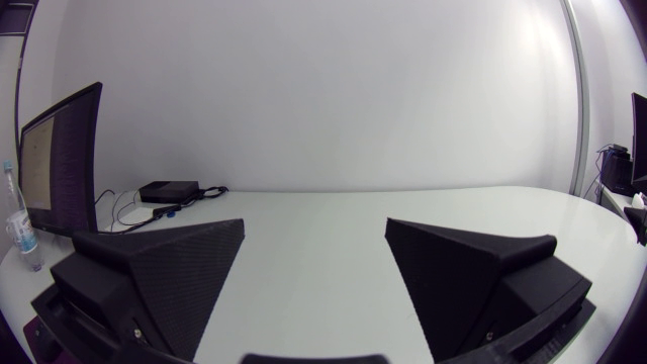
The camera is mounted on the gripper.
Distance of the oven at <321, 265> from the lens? I don't see an oven.
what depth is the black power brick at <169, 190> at 71.5cm
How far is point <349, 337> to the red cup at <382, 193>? This image doesn't seem to have a red cup in it.
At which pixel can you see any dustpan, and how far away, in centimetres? The camera can't see the dustpan from here.
